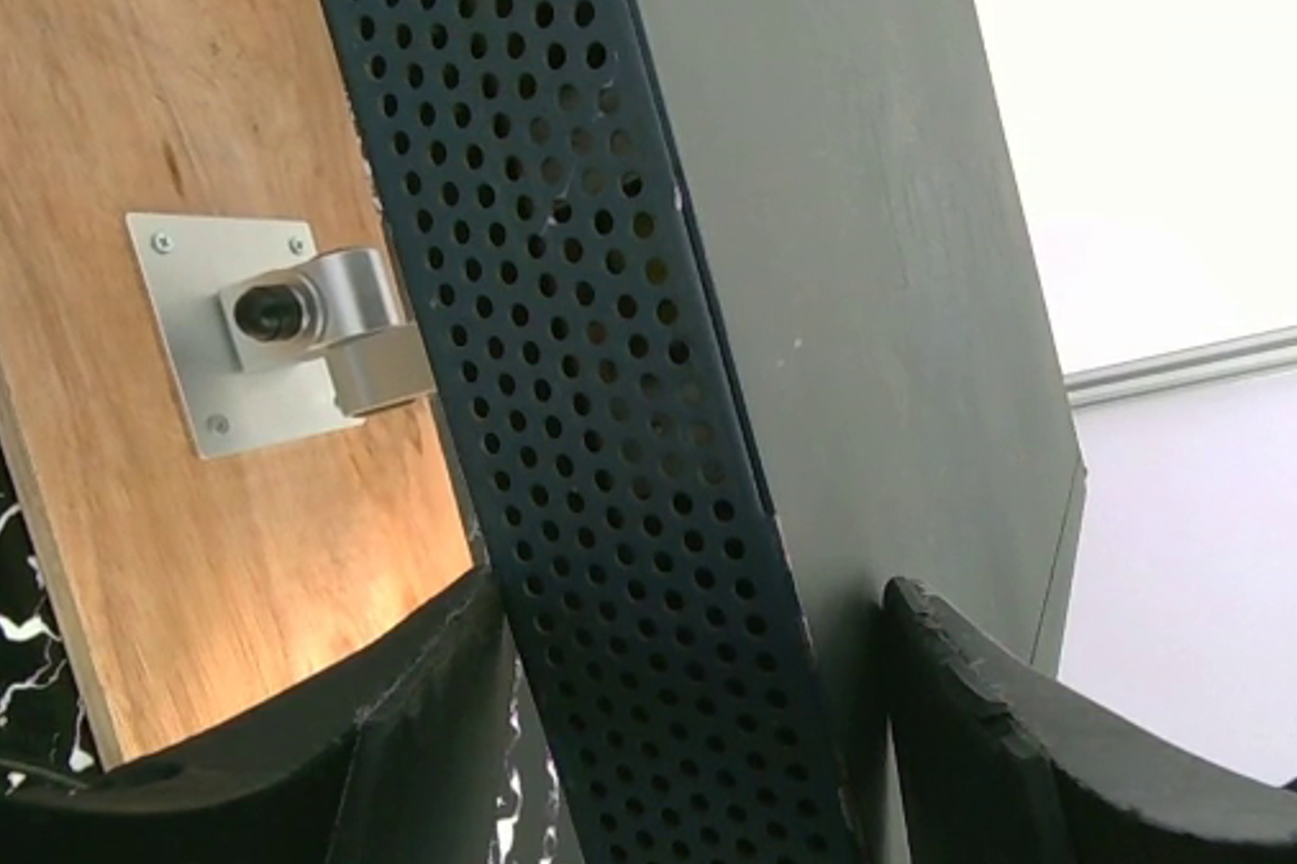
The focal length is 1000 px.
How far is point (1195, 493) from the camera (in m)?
0.93
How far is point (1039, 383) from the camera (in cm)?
40.7
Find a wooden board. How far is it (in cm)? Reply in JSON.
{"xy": [111, 47], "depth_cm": 39.5}
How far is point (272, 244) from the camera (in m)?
0.45
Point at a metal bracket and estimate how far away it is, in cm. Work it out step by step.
Location: (293, 342)
Edges: (254, 221), (320, 435)
Apparent span = √((320 - 254)² + (435 - 221)²) = 224 px
Physical span ≈ 9.9 cm
Distance = focal length × physical span / apparent span = 1000 × 9.9 / 224 = 44.2 cm
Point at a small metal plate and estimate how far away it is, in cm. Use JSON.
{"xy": [237, 411], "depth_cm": 41.6}
